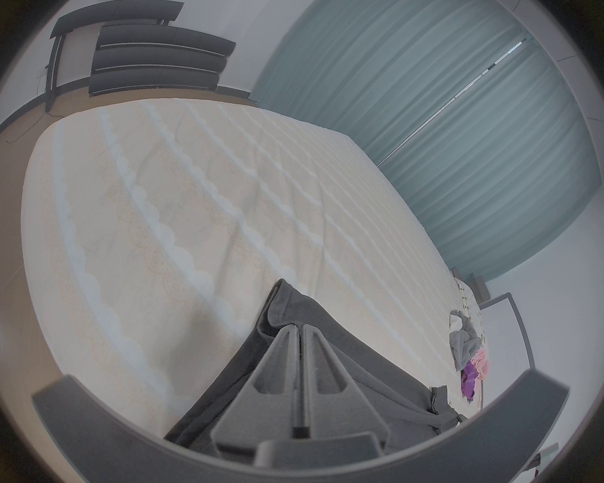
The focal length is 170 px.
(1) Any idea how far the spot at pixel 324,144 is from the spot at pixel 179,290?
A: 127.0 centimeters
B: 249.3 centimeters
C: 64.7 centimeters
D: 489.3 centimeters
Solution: C: 64.7 centimeters
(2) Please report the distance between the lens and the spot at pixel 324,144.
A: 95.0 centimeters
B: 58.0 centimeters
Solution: B: 58.0 centimeters
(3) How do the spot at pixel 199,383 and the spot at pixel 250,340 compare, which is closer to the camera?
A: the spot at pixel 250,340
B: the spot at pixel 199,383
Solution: B: the spot at pixel 199,383
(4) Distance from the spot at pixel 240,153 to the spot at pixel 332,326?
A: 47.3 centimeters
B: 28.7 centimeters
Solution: B: 28.7 centimeters
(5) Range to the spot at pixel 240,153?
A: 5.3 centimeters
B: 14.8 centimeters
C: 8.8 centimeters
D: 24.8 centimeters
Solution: D: 24.8 centimeters
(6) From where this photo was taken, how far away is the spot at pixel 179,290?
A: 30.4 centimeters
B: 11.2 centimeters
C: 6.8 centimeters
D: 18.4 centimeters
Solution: B: 11.2 centimeters
